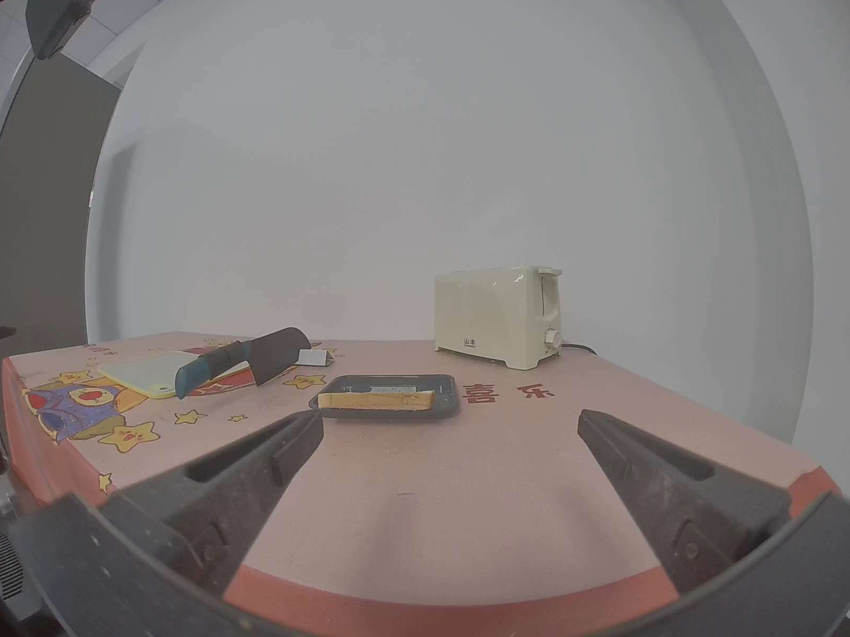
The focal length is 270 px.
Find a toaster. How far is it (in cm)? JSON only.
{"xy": [500, 313], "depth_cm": 42.2}
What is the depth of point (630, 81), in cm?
67.4
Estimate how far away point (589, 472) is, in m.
0.155
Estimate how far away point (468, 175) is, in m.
0.664
